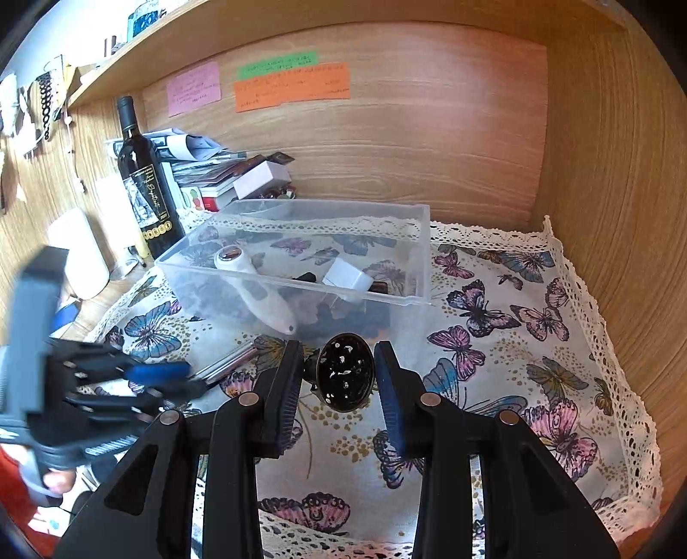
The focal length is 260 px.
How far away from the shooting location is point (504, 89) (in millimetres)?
252

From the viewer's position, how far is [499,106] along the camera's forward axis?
10.76 inches

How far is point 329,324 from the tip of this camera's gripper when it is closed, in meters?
0.071

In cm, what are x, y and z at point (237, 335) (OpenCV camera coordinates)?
(-9.5, 4.7, 23.7)

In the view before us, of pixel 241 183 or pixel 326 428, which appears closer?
pixel 326 428

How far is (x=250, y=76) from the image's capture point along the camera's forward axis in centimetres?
33.2

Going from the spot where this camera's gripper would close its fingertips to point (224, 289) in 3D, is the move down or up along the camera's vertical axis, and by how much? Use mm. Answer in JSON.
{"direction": "up", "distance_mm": 33}

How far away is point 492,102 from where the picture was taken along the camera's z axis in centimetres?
27.4

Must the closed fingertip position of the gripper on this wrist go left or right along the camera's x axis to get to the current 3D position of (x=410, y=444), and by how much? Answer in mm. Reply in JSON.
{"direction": "right", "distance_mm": 20}

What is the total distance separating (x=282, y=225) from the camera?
1.275ft

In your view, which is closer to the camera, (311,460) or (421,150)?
(311,460)

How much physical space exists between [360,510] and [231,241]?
0.382 metres

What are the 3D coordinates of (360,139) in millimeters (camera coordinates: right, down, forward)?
(37, -230, 374)

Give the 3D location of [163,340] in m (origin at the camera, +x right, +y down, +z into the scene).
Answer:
(-0.187, 0.059, 0.237)

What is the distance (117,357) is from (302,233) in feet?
0.979

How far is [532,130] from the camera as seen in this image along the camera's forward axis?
0.273m

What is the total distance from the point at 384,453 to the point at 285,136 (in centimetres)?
45.7

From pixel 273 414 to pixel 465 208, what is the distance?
430 mm

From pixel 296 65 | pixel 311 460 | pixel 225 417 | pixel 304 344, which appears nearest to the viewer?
pixel 225 417

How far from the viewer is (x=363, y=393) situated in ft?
0.360

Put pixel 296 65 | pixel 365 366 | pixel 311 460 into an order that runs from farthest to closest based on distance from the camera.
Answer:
1. pixel 296 65
2. pixel 311 460
3. pixel 365 366

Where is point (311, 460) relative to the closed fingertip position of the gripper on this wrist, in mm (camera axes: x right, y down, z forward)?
(-18, 79, 18)

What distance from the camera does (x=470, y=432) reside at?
0.065 meters

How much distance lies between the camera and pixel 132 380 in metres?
0.147

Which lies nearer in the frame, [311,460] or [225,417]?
[225,417]

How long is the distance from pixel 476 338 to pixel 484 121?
320 millimetres

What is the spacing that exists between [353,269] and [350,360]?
13.1 cm
